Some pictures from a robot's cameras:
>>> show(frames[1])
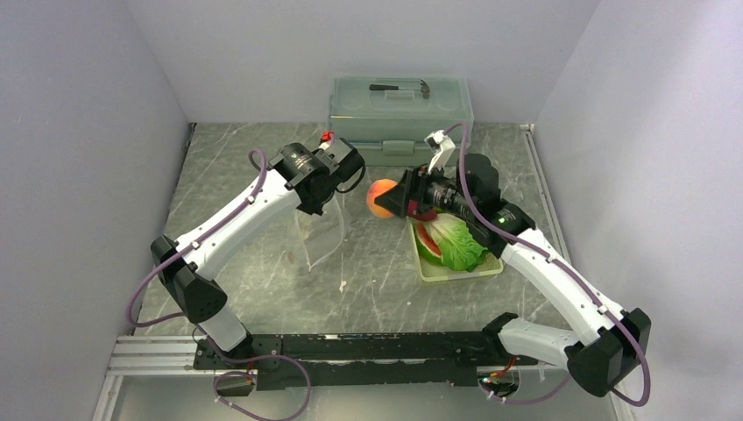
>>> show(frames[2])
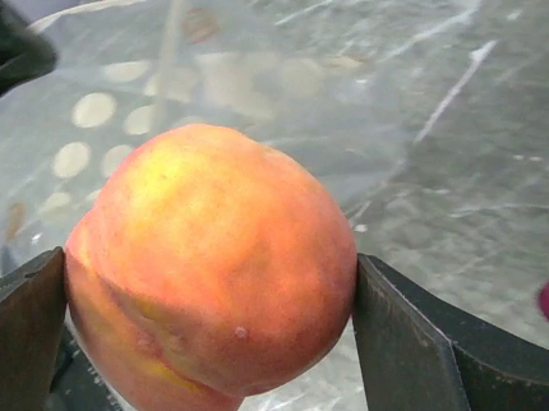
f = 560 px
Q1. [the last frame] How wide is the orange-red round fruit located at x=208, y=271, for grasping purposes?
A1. 7.0 cm

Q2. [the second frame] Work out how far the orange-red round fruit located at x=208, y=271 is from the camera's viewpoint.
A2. 11.8 cm

